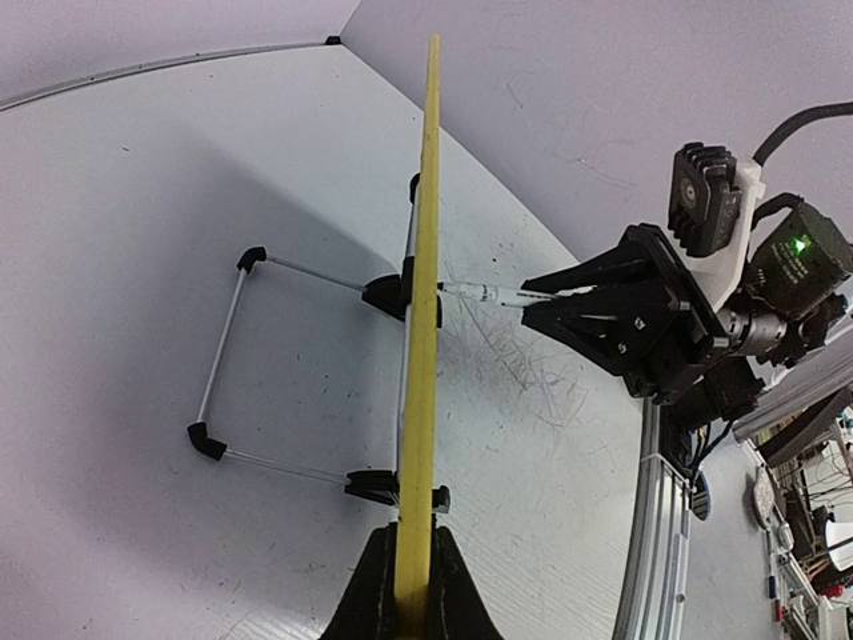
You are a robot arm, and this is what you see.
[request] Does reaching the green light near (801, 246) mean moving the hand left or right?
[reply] Right.
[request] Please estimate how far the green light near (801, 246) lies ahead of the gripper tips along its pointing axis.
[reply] 131 millimeters.
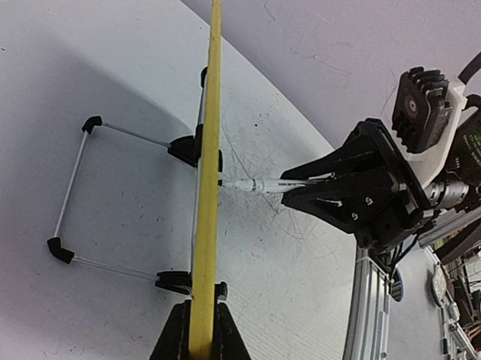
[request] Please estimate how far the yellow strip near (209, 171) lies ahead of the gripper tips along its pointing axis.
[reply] 27 millimeters.
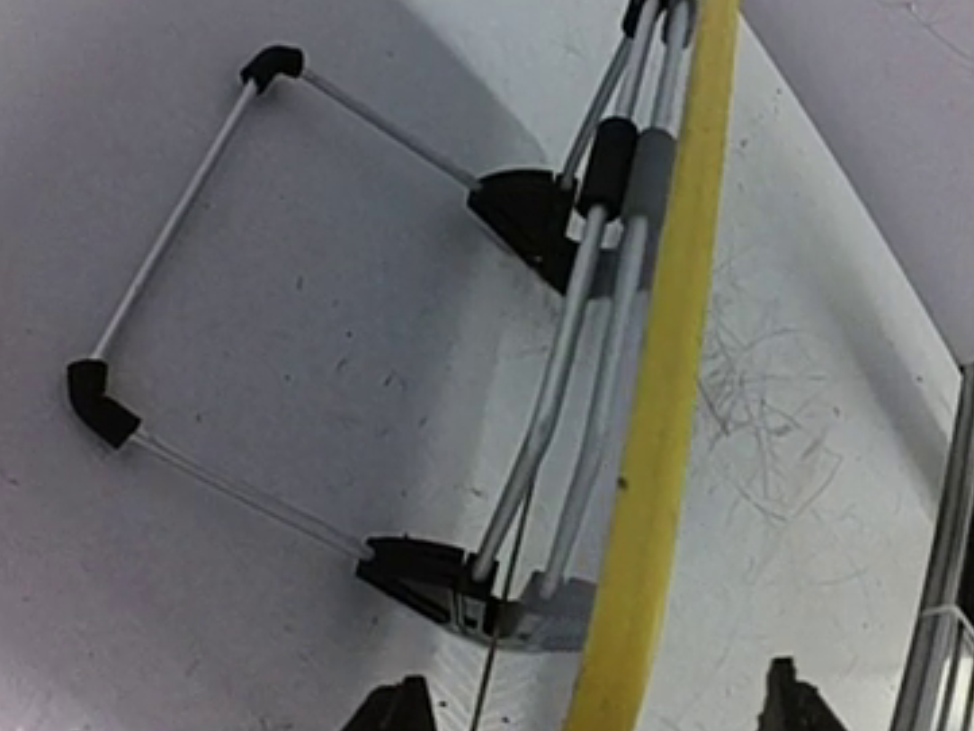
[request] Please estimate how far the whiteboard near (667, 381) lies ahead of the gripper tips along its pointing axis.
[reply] 11 millimeters.
